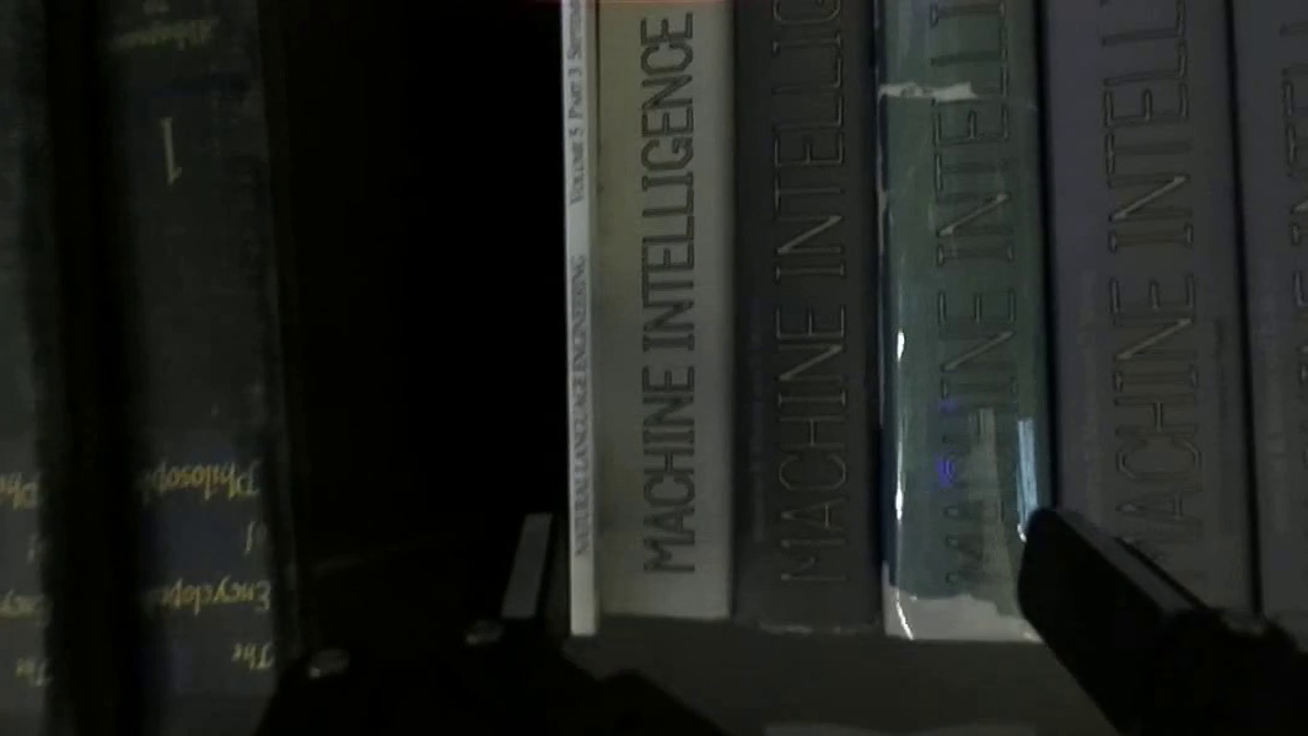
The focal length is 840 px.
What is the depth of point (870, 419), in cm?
22.8
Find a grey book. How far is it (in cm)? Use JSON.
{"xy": [1147, 307], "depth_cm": 20.9}
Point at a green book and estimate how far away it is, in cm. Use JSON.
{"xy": [962, 332], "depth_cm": 21.9}
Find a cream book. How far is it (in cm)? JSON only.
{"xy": [661, 307], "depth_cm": 24.2}
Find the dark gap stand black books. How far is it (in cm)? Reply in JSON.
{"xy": [206, 307], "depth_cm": 19.8}
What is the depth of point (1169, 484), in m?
0.21
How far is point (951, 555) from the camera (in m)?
0.22
